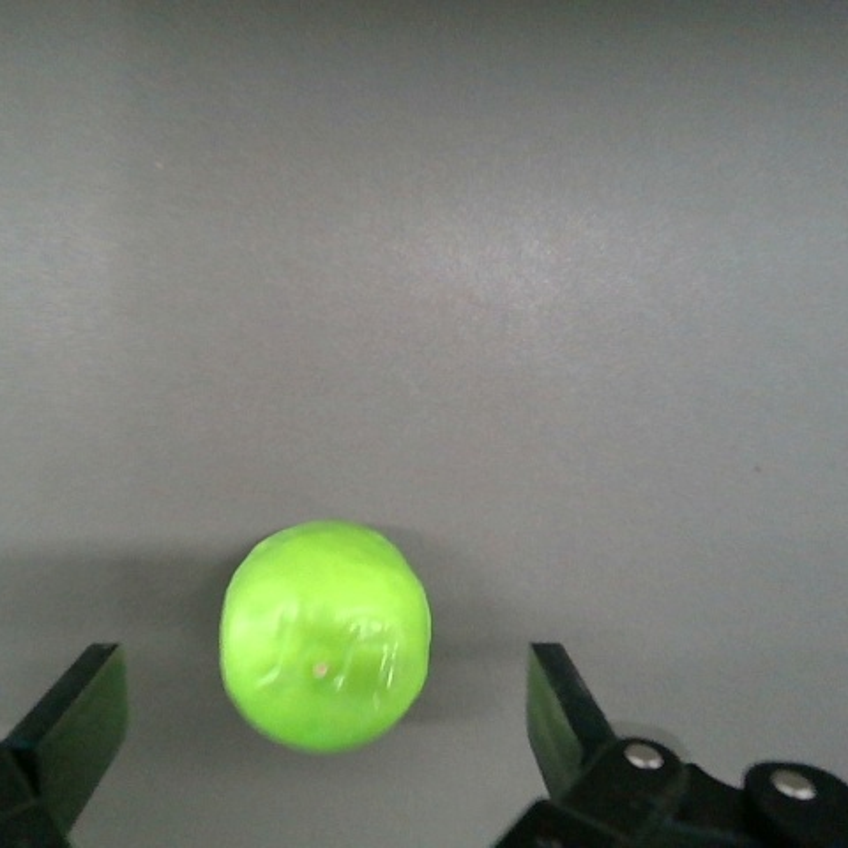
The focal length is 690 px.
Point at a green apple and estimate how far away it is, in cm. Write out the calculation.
Pixel: (327, 617)
Edge pixels: (325, 522), (325, 751)
Size in pixels = 751 − 522 = 229 px
Physical size ≈ 7.2 cm
Depth = focal length × physical size ÷ size in pixels = 690 × 7.2 ÷ 229 = 21.7 cm
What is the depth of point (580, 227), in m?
0.279
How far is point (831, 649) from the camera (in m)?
0.282
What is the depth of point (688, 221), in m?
0.279
